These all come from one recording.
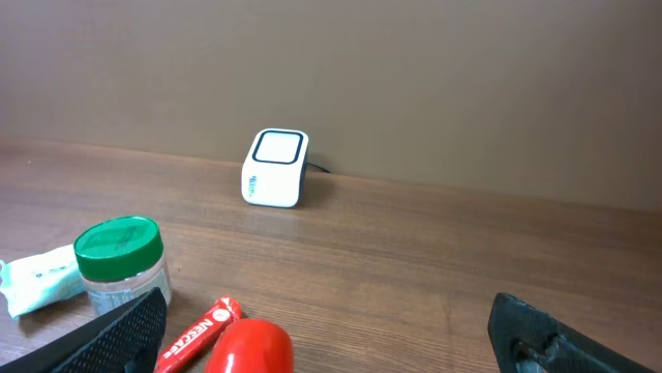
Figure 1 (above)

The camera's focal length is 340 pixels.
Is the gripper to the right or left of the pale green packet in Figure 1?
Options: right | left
right

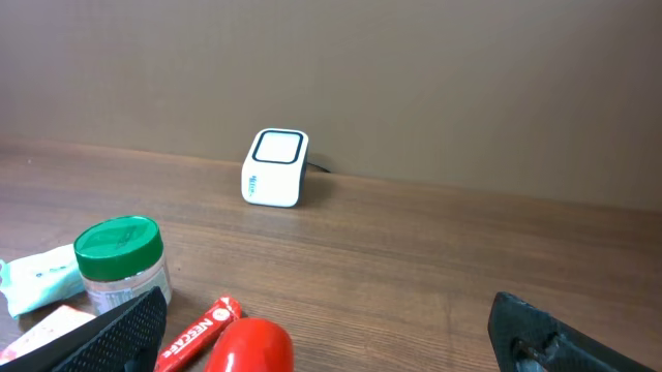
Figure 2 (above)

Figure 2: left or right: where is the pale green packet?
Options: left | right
left

